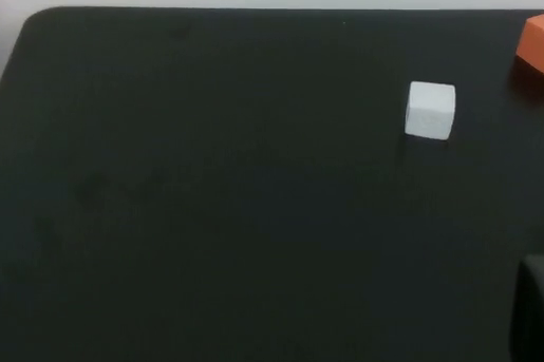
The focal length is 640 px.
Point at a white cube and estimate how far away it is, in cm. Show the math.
Position in the image: (430, 113)
Edges: (426, 137), (434, 83)
Size in pixels = sqrt((434 - 426)^2 + (137 - 83)^2) = 55 px
True size: about 4.2 cm
Depth = focal length * true size / size in pixels = 640 * 4.2 / 55 = 48.9 cm
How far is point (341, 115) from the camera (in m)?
0.491
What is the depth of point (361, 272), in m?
0.372
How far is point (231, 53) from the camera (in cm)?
54.9
